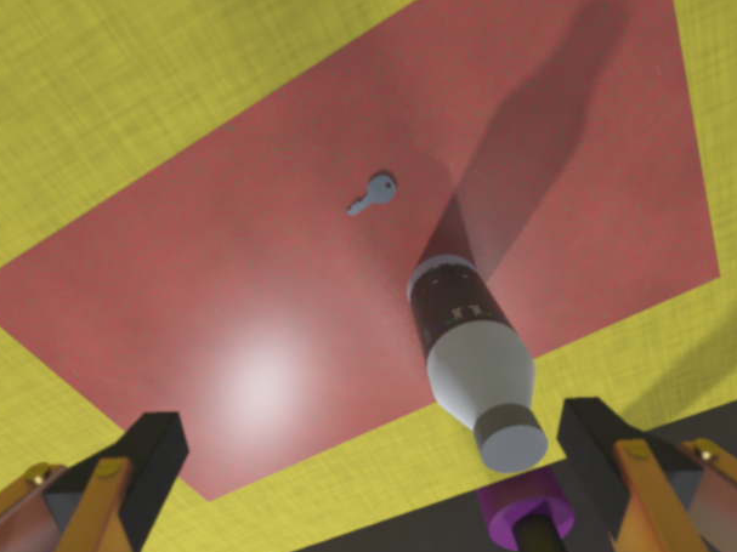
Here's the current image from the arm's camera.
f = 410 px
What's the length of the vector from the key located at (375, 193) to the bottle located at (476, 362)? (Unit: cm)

13.4 cm

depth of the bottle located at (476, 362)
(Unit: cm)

20.2 cm

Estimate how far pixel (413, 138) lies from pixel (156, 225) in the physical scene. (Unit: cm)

18.6 cm

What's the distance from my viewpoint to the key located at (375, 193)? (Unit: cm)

27.9 cm

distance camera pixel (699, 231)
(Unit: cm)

30.5 cm

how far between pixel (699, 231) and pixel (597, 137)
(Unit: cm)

11.6 cm

